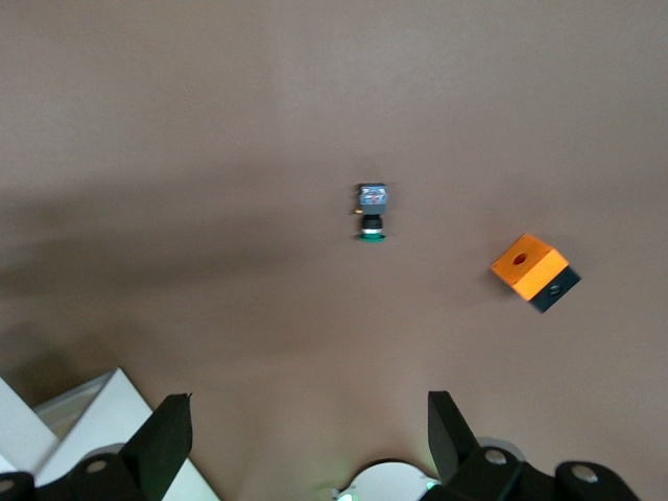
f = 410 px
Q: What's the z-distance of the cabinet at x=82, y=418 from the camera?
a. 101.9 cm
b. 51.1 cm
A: b
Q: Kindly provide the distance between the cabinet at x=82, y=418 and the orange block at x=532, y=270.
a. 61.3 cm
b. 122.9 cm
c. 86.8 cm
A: a
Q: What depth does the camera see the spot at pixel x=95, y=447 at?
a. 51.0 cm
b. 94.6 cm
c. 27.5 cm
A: a
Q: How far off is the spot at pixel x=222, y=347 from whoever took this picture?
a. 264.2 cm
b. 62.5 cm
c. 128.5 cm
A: b
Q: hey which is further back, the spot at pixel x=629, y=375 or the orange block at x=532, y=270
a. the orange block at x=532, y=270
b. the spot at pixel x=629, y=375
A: b
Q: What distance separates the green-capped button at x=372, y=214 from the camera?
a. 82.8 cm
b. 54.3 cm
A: b
